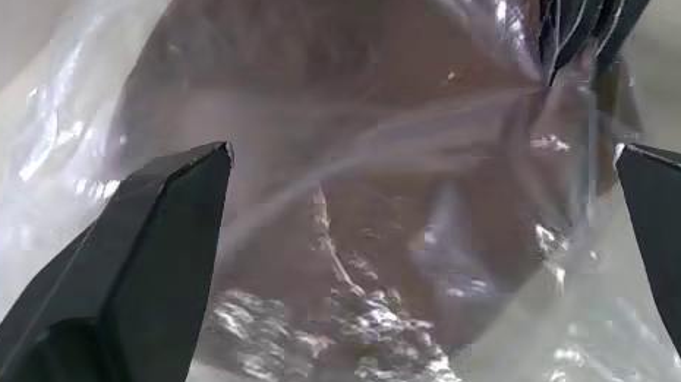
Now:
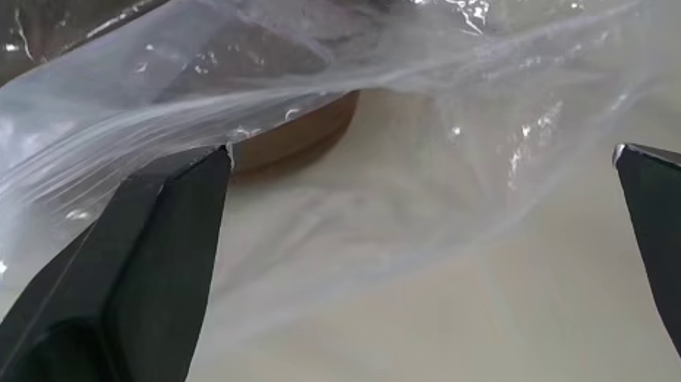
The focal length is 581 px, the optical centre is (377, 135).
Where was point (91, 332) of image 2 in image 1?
on the gripper
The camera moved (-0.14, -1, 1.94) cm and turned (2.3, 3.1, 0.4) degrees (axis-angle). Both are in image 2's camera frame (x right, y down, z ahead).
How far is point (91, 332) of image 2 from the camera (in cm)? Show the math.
In image 1: it moves with the camera, so can't triangulate
Estimated depth ≈ 5.9 cm
